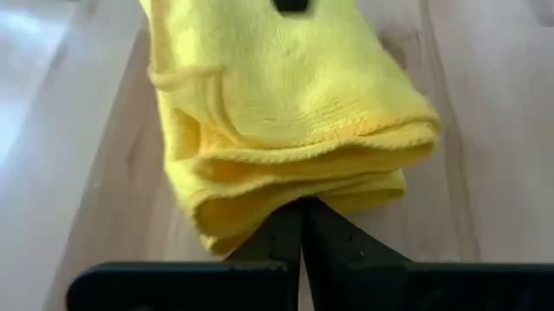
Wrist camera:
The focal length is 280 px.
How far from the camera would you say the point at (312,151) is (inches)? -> 3.5 inches
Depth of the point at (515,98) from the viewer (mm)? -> 161 millimeters
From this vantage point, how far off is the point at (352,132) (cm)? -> 9.2 centimeters
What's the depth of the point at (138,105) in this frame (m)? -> 0.154 meters
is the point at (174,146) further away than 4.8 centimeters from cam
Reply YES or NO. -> YES
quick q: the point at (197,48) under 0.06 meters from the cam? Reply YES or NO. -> NO
